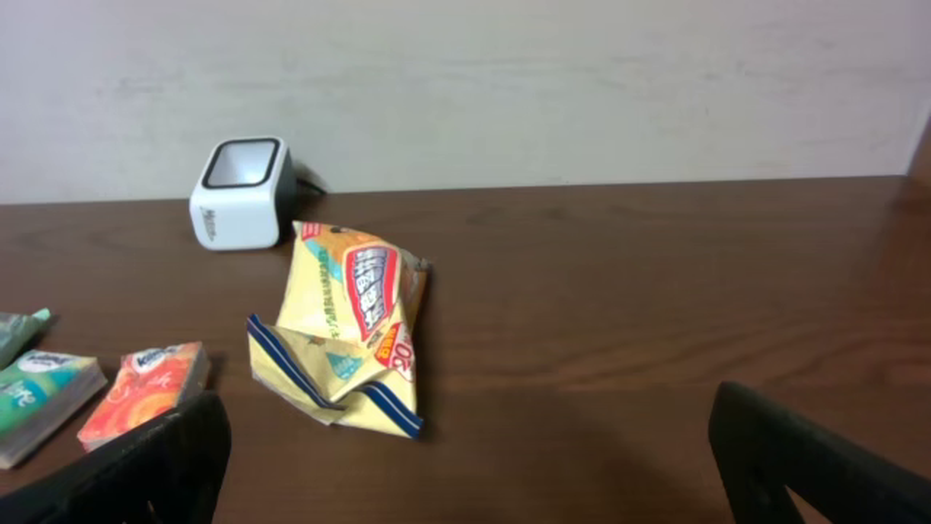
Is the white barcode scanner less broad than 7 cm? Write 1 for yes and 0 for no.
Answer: 0
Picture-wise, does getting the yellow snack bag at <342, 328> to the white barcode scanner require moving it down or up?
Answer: Up
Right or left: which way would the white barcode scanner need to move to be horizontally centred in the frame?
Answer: Right
